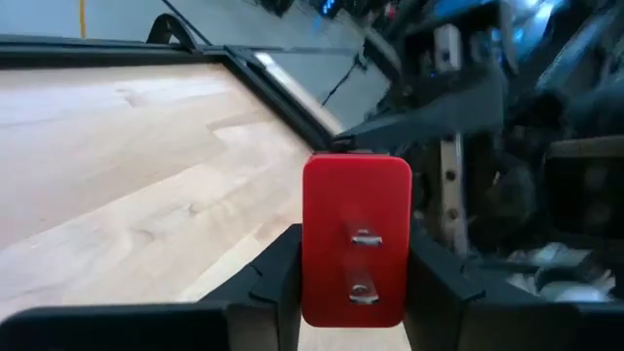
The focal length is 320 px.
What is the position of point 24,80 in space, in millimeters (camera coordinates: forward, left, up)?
(284, 263, 89)

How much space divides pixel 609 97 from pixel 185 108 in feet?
1.311

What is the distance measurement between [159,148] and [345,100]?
3327 mm

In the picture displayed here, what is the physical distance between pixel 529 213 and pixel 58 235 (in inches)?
11.45

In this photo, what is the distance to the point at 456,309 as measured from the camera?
0.203ft

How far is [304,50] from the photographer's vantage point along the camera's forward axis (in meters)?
4.009

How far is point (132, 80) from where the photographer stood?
0.371m

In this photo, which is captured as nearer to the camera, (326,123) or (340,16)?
(326,123)

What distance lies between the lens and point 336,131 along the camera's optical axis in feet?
2.043

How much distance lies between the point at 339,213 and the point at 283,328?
0.031 m

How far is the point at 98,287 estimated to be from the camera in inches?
8.39

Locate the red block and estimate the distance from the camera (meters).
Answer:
(356, 239), 0.083 meters

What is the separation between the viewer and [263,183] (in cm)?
39.5

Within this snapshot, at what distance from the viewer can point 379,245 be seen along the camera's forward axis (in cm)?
8.6

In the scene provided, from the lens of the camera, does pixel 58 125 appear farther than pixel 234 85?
No

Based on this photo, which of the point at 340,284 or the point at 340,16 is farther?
the point at 340,16

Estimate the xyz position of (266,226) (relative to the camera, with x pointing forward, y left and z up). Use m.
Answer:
(0.348, 0.053, -0.052)

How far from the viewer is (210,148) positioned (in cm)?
37.6
